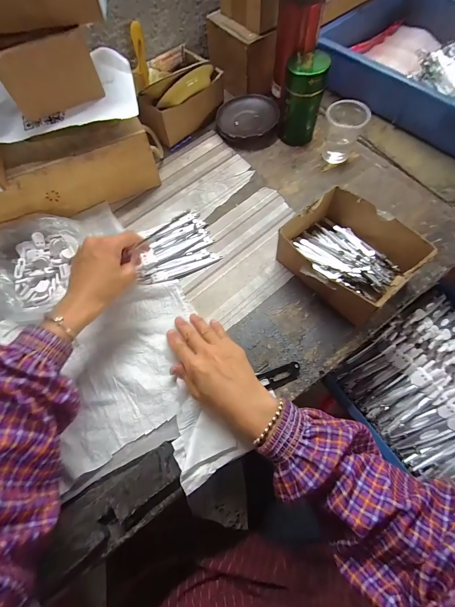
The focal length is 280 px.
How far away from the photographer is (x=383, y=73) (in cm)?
47.9

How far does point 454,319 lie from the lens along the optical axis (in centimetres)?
46.5

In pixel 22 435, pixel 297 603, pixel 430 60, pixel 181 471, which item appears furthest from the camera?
pixel 430 60

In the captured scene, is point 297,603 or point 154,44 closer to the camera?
point 297,603

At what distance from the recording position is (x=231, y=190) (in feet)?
1.619

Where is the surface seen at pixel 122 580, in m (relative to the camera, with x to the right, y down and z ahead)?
(-0.171, 0.450, 0.452)

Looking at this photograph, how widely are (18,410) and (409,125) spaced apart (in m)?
0.705

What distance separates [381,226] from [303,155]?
227mm

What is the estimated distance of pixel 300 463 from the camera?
0.895 feet

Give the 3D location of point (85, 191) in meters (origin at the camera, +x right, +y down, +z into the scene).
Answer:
(-0.233, -0.184, 0.457)

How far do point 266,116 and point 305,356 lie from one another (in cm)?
45.0

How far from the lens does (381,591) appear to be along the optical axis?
0.783 ft

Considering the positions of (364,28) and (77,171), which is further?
(364,28)

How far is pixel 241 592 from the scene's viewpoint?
1.242ft

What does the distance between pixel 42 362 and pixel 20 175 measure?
290 mm

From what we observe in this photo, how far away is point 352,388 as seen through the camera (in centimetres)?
45.4

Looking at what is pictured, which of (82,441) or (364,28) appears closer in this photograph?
(82,441)

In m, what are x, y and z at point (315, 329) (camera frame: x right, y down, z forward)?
(0.123, 0.037, 0.387)

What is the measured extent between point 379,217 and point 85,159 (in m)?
0.431

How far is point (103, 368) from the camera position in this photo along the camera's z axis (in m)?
0.373

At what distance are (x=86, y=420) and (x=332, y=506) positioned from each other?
29.4 centimetres

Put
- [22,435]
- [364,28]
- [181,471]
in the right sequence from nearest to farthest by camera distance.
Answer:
[22,435] → [181,471] → [364,28]

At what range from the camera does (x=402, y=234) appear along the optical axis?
14.29 inches
